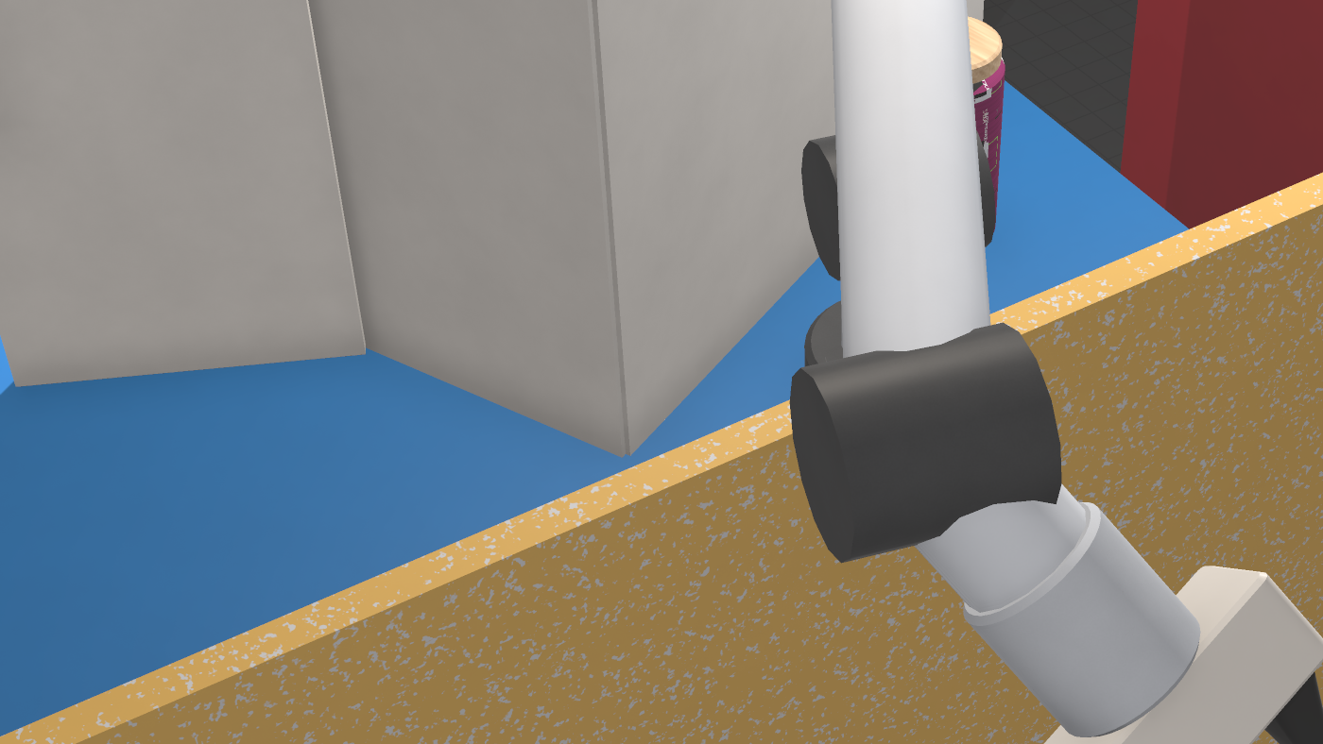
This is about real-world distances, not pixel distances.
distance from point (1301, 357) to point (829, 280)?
40 cm.
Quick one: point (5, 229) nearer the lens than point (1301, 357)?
No.
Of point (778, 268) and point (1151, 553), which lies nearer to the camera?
Point (1151, 553).
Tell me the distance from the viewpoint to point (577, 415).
148 cm.
